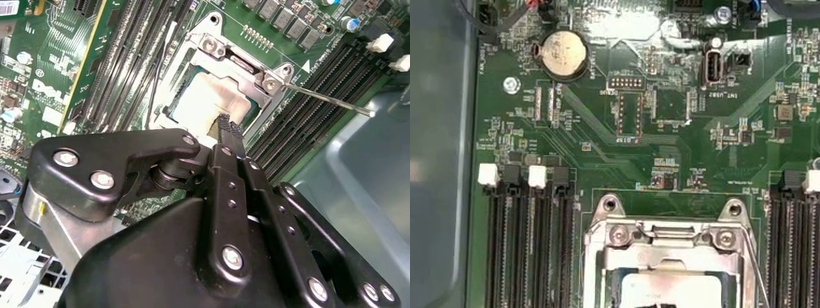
**Question:** Checking: how far is the spot at pixel (631, 191) from the cpu seen at (695, 293)? (Unit: centimetres) No need to be exact. Number only.
**Answer:** 5

**Question:** Checking: how far is the spot at pixel (476, 38) from the spot at pixel (491, 162)? (Unit: centimetres) No need to be exact. Number only.
**Answer:** 6

**Question:** Checking: how far is the spot at pixel (591, 205) from the spot at pixel (524, 116)? (Unit: centimetres) No need to be exact. Number only.
**Answer:** 5

**Question:** Checking: how far is the spot at pixel (565, 31) from the spot at pixel (436, 48)? (Unit: centimetres) No need to be exact. Number only.
**Answer:** 5

**Question:** What's the camera depth reading for the cpu seen at (695, 293)? (Unit: centimetres) No need to be exact. Number only.
**Answer:** 18

**Question:** Report the depth value at the spot at pixel (491, 162). (Unit: centimetres) No need to be exact. Number only.
**Answer:** 19

**Question:** If I'm looking through this camera, how far away is the spot at pixel (631, 191)? (Unit: centimetres) No need to be exact. Number only.
**Answer:** 19

**Question:** How much distance separates the camera from the spot at pixel (524, 116)? (Unit: centimetres) No need to be exact. Number only.
**Answer:** 19

